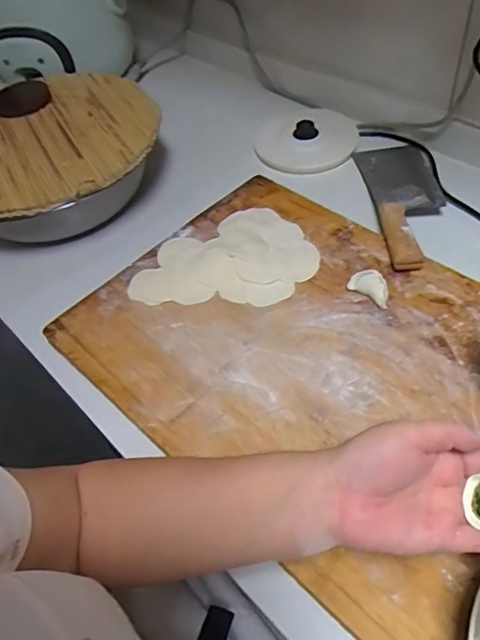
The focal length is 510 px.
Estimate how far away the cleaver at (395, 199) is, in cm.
64.0
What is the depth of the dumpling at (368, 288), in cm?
54.4
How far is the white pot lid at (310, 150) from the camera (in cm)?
77.2
